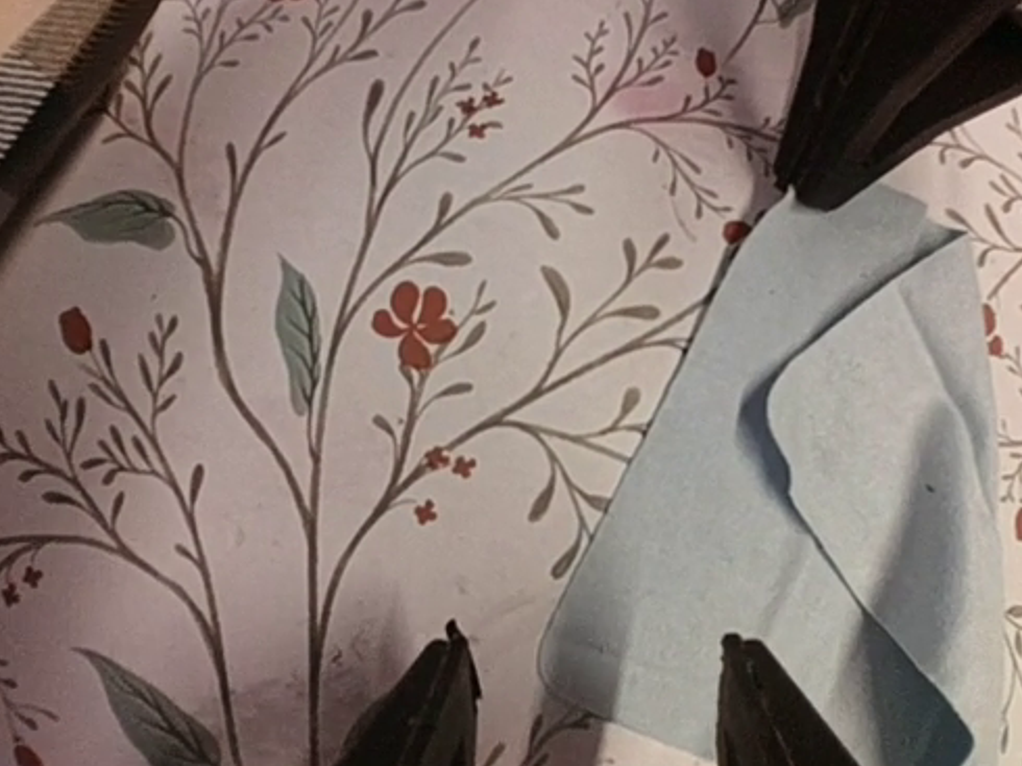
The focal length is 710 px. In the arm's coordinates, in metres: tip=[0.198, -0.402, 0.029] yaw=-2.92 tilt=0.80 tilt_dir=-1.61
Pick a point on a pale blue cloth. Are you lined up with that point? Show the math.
Pale blue cloth: at (801, 508)
Spot straight below the gripper: (562, 648)
Error right in the image ≈ 0.048 m
Error up in the image ≈ 0.024 m
Image right, in the arm's axes = (cos(yaw), sin(yaw)) = (cos(-2.92), sin(-2.92)) = (-0.976, -0.220)
Image up, in the arm's axes = (-sin(yaw), cos(yaw)) = (0.220, -0.976)
Move = error right × image right + error up × image up = 0.048 × (-0.976, -0.220) + 0.024 × (0.220, -0.976) = (-0.042, -0.034) m
Target = tip + move = (0.198, -0.402) + (-0.042, -0.034) = (0.156, -0.436) m
Distance to move = √((-0.042)² + (-0.034)²) = 0.054 m
Lined up (within 0.02 m)? 0.054 ≥ 0.02, so no
